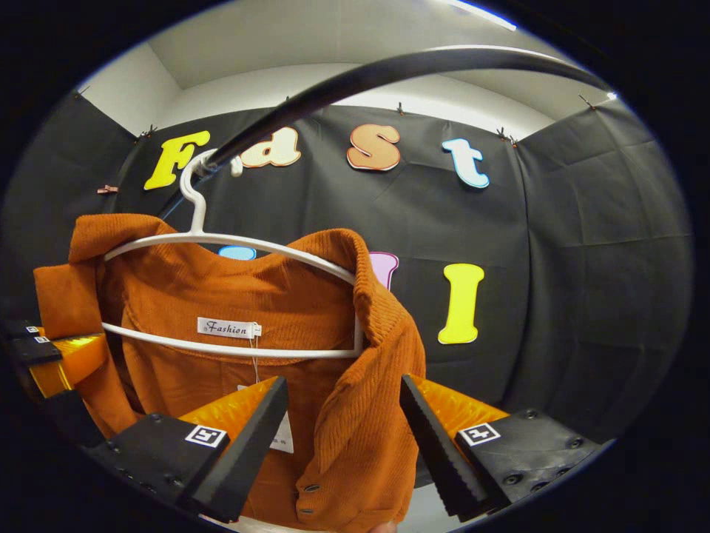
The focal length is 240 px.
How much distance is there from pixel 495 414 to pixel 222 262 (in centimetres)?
24.7

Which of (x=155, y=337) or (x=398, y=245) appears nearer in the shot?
(x=155, y=337)

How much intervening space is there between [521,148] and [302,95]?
1.36 m

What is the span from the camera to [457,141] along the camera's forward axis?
0.86 meters

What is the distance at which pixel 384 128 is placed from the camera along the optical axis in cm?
82.6

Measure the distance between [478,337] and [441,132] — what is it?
3.222 feet

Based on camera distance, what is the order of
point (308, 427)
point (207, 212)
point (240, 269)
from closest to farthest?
point (308, 427) < point (240, 269) < point (207, 212)

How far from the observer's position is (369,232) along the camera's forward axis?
738mm

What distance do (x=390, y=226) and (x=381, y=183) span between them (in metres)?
0.19

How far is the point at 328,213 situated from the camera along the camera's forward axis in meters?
0.73

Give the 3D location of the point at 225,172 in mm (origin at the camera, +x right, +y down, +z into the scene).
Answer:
(-471, -396, 719)

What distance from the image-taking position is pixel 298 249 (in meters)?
0.18

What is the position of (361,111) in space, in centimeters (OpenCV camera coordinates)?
(3.8, -77.2, 83.6)

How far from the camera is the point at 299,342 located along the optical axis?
17.6 cm

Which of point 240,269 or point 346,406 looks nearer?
point 346,406

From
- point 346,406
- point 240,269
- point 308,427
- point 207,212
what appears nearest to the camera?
point 346,406

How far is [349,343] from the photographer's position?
0.575ft

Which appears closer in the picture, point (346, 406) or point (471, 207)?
point (346, 406)

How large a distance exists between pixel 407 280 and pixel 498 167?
0.77 meters

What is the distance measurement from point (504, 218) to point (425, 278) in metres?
0.47

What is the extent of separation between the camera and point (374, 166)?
0.78m

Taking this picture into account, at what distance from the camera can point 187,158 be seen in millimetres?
692

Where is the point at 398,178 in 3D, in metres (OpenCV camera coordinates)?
(0.157, -0.354, 0.787)
